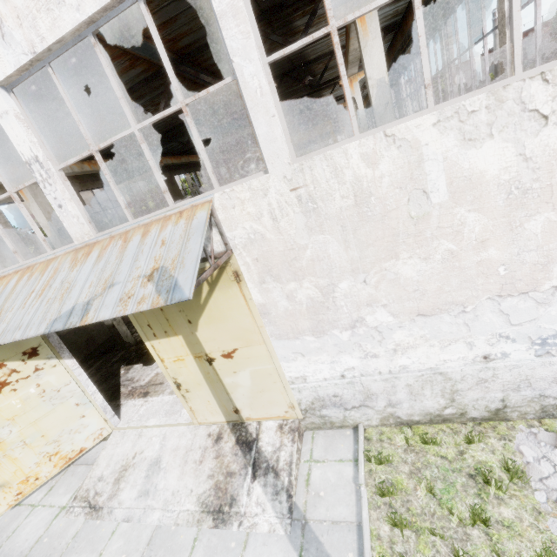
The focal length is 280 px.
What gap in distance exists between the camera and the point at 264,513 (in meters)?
4.99

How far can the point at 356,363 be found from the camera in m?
5.21

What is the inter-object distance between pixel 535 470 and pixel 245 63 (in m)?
7.24

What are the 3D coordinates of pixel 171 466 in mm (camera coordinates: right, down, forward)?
(-2465, 4301, 6387)

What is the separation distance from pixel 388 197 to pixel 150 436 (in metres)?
7.93

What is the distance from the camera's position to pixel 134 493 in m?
6.18

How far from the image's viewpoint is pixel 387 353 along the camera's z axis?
4988 millimetres

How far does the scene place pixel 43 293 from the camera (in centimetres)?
481

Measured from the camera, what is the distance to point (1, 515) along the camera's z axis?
702cm

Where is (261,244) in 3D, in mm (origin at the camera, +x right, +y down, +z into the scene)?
(-280, -568, 4598)

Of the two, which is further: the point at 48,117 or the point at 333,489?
the point at 48,117

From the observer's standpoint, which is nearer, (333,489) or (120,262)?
(120,262)

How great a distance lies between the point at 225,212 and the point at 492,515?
5.97 metres

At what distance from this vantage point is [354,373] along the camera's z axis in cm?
533

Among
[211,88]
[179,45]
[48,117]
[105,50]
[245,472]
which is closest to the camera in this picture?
[211,88]

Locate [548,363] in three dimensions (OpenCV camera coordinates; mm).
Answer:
(4317, 1356, 4449)

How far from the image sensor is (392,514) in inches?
173

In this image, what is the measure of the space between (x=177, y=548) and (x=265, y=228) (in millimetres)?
5888

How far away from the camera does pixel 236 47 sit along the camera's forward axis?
11.6 ft

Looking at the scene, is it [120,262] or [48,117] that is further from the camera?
[48,117]

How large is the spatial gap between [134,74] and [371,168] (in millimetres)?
10626

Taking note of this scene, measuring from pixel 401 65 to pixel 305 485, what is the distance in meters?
19.7

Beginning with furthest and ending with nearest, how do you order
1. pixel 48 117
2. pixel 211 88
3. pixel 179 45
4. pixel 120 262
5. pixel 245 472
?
pixel 48 117, pixel 179 45, pixel 245 472, pixel 120 262, pixel 211 88
